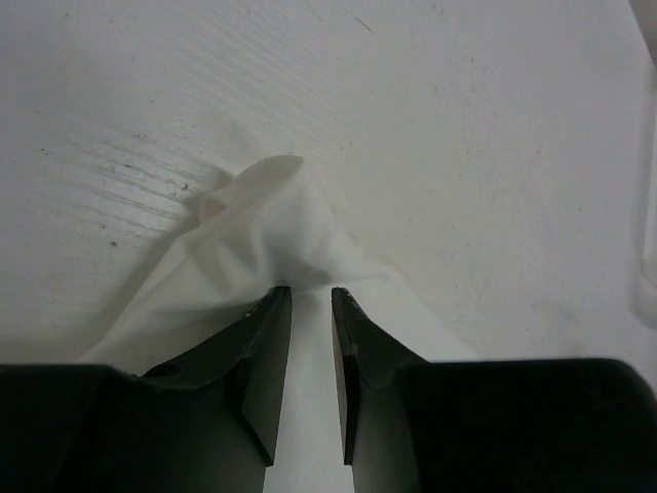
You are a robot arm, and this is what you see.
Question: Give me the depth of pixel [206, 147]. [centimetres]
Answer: around 13.5 centimetres

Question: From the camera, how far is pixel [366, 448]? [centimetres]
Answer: around 6.1 centimetres

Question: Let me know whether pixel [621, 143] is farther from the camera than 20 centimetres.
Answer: yes

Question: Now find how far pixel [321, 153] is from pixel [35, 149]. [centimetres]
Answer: around 9.9 centimetres

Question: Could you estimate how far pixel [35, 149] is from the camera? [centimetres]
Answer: around 10.5 centimetres

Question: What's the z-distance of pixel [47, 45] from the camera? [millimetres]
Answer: around 106 millimetres

